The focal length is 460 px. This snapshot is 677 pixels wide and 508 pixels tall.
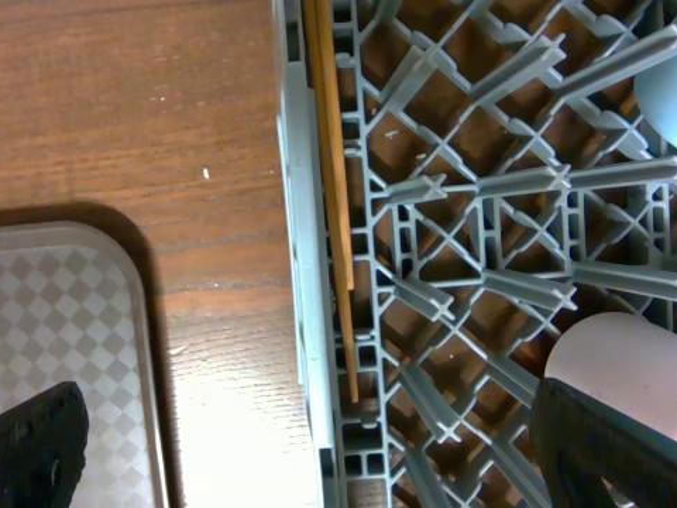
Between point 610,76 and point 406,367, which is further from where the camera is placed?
point 406,367

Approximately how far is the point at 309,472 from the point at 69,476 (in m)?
0.236

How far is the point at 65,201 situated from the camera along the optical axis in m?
0.272

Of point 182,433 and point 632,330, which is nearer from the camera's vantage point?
point 632,330

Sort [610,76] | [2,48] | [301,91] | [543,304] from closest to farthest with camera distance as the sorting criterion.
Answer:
[301,91] → [543,304] → [610,76] → [2,48]

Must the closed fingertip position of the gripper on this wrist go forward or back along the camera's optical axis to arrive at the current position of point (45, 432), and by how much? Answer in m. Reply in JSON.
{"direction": "back", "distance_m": 0.018}

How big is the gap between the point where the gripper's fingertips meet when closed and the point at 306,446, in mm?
221

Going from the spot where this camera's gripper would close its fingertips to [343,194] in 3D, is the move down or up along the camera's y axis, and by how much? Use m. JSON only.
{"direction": "up", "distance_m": 0.068}

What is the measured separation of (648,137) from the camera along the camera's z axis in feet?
0.890

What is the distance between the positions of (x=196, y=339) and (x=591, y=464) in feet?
0.800

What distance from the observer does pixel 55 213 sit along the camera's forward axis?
272 mm

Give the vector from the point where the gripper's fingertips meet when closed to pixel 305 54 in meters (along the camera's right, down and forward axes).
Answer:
(-0.005, -0.118, 0.096)

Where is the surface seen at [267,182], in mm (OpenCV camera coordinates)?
(-45, -44, 282)

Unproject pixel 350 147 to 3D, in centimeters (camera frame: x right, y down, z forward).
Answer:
(0.6, -6.2, 26.9)

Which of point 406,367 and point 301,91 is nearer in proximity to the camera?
point 301,91

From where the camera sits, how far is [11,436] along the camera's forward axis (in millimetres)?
67

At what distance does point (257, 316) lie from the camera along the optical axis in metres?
0.287

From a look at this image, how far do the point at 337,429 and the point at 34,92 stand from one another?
0.878 ft

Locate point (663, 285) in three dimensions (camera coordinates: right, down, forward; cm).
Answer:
(14.3, 1.4, 21.4)

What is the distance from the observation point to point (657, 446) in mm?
69

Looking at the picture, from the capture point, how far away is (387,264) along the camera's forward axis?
0.277 m

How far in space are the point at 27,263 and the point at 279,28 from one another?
8.45 inches

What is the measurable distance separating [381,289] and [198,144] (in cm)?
14.3

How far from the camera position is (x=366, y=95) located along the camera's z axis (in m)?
0.271

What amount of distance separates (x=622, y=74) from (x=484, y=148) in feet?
0.250

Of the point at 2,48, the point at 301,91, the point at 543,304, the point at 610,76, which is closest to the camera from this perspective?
the point at 301,91

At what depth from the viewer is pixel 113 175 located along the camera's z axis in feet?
0.898
